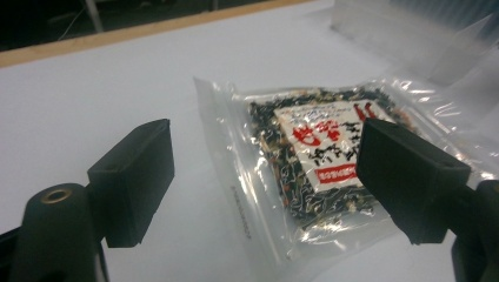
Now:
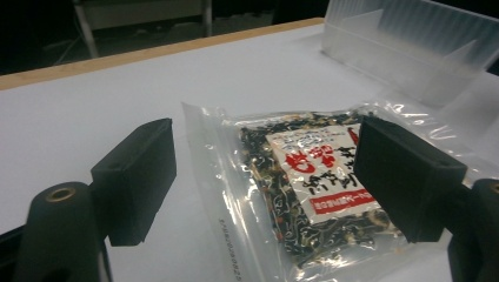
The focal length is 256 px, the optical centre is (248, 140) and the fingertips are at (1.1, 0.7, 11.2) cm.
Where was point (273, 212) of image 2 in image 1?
[280, 181]
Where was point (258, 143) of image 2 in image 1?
[266, 117]
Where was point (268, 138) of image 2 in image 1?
[276, 112]
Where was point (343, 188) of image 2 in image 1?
[346, 160]
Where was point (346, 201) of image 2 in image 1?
[349, 172]
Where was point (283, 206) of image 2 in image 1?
[289, 175]
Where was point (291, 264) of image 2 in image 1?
[296, 226]
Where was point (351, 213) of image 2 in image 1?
[353, 183]
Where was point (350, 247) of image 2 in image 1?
[350, 213]
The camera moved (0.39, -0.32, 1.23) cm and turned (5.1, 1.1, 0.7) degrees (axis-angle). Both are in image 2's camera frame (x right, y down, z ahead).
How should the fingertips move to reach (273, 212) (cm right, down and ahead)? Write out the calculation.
Match in image 1: (280, 181)
Lens distortion: small
With the camera's turn undone = (280, 181) rotated by (-5.1, -1.1, -0.7) degrees = (276, 204)
Shift in y = 204 - 212 = -8 px, too small to triangulate
Estimated depth ≈ 19.2 cm
Right of the camera = (x - centre x) × depth / focal length = (273 - 248) × 19.2 / 256 = 1.9 cm
Down from the camera = (y - centre y) × depth / focal length = (212 - 140) × 19.2 / 256 = 5.4 cm
Offset = (right, down, depth) - fingertips = (1.9, 5.4, 19.2) - (1.1, 0.7, 11.2) = (0.8, 4.7, 8.0) cm
Is that point where the fingertips would close? no
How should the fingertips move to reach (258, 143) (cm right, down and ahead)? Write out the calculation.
Match in image 1: (266, 117)
Lens distortion: small
With the camera's turn undone = (266, 117) rotated by (-5.1, -1.1, -0.7) degrees = (261, 140)
Shift in x = 261 - 258 = 3 px, too small to triangulate
Estimated depth ≈ 24.2 cm
Right of the camera = (x - centre x) × depth / focal length = (258 - 248) × 24.2 / 256 = 0.9 cm
Down from the camera = (y - centre y) × depth / focal length = (143 - 140) × 24.2 / 256 = 0.3 cm
Offset = (right, down, depth) - fingertips = (0.9, 0.3, 24.2) - (1.1, 0.7, 11.2) = (-0.2, -0.4, 13.0) cm
Is that point where the fingertips would close? no
